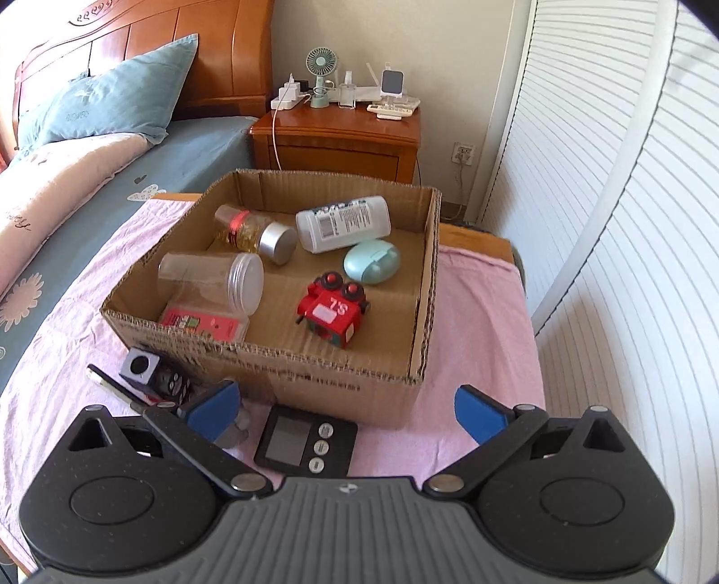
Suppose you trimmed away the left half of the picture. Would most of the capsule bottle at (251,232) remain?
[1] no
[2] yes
1
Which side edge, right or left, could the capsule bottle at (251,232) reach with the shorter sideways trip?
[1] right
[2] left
2
